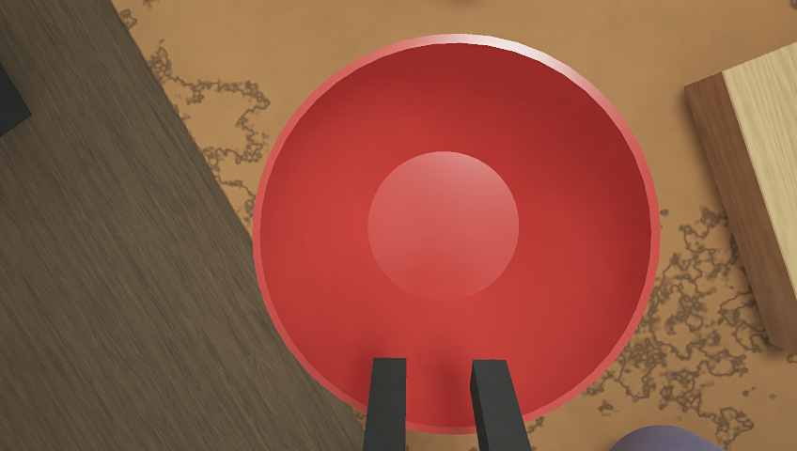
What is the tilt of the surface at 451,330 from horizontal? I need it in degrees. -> 53 deg
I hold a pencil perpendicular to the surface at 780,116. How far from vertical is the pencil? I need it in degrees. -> 0 deg
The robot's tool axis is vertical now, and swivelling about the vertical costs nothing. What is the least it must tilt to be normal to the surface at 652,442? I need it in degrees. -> 78 deg
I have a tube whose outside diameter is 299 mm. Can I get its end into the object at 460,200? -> No
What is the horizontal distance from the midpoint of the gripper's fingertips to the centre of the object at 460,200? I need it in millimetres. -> 41 mm
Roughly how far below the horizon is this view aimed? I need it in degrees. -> 82 deg
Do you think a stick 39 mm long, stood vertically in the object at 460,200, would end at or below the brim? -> Yes
